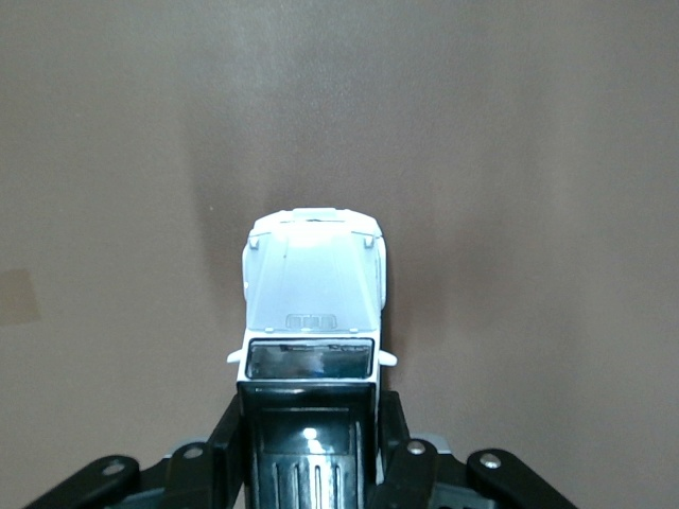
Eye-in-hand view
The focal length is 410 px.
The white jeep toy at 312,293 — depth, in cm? 13.9 cm
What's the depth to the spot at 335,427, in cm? 12.7 cm
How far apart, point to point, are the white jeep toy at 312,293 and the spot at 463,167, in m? 0.076 m
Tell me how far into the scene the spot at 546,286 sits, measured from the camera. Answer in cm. 16.5 cm
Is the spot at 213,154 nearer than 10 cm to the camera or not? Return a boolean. false
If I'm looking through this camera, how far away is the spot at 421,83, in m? 0.154 m
